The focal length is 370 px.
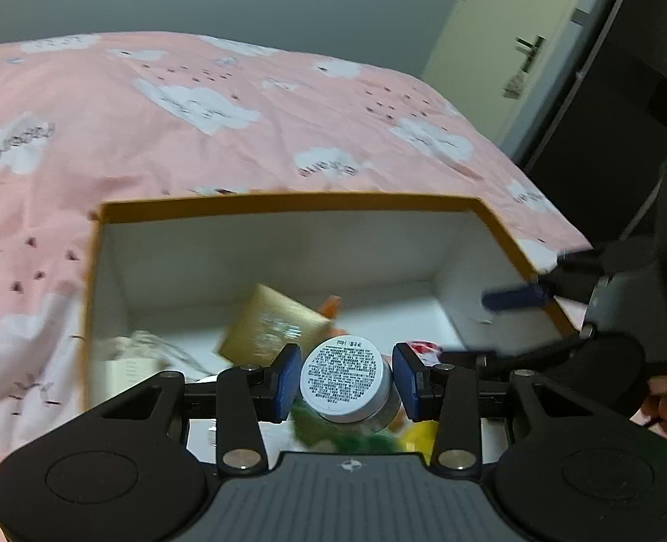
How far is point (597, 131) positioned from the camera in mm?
1473

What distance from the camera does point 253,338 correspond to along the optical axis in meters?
0.230

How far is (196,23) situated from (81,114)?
158.5 cm

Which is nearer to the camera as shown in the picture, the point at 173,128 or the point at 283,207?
the point at 283,207

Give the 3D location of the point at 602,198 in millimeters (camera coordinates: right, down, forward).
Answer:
(1404, -380, 1516)

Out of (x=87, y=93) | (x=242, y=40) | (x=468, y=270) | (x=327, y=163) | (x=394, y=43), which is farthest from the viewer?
(x=394, y=43)

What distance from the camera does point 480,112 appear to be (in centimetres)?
200.9

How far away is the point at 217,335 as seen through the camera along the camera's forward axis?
26.5cm

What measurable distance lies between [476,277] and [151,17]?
1933mm

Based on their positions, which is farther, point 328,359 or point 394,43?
point 394,43

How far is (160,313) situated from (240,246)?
8.9cm

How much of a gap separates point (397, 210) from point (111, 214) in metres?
0.205

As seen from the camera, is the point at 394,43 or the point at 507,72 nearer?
the point at 507,72

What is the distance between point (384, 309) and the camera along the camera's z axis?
0.330m

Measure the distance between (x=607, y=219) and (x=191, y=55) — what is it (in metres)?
1.958

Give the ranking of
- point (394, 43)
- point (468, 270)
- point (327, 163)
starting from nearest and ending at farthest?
point (468, 270) → point (327, 163) → point (394, 43)

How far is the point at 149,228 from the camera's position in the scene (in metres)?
0.213

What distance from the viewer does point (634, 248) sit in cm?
16.6

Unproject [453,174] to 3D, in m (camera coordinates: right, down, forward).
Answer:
(0.251, -0.205, 0.728)

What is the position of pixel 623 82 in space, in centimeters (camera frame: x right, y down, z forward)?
(149.9, -98.6, 127.4)

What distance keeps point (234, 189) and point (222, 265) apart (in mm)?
209

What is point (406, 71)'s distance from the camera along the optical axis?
7.407 feet

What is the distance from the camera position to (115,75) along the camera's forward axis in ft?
1.438
